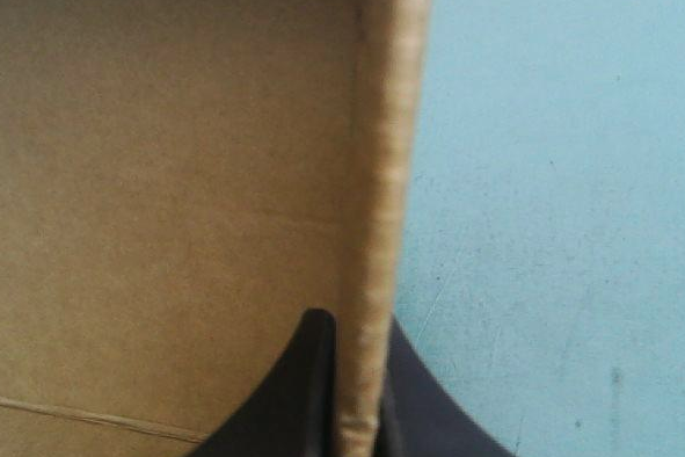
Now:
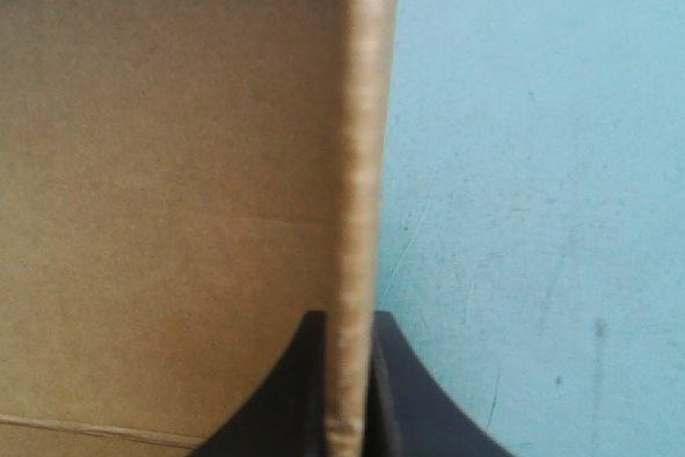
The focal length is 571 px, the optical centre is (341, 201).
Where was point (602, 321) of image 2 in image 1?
[618, 370]
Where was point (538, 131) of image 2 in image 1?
[558, 195]
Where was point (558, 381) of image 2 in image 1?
[577, 424]
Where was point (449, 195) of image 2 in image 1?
[477, 249]
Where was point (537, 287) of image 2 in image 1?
[558, 336]
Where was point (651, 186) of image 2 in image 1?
[663, 248]
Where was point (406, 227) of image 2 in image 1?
[438, 277]
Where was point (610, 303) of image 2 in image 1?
[625, 353]
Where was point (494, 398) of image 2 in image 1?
[518, 438]
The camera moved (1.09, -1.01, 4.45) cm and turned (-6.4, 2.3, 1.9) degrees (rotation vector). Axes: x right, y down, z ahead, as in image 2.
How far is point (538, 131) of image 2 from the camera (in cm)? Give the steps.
Match in image 1: (558, 195)
Lens distortion: small
Without the rotation = (558, 195) rotated by (6.4, -2.3, -1.9) degrees = (532, 125)
Parallax in x = 532 - 538 = -6 px, too small to triangulate
Depth ≈ 35.5 cm
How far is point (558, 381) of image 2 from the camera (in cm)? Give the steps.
Match in image 1: (577, 424)
Lens distortion: small
Without the rotation = (577, 424) rotated by (6.4, -2.3, -1.9) degrees = (549, 343)
Parallax in y = 343 - 381 = -38 px
Pixels from centre = 343 - 201 = 142 px
Depth = (focal length * move down - pixels from centre * move ahead) / parallax = (571 * (-1.01) - 142 * 4.45) / (-38) = (-576.71 - 631.9) / (-38) = -1208.61 / (-38) = 31.8 cm
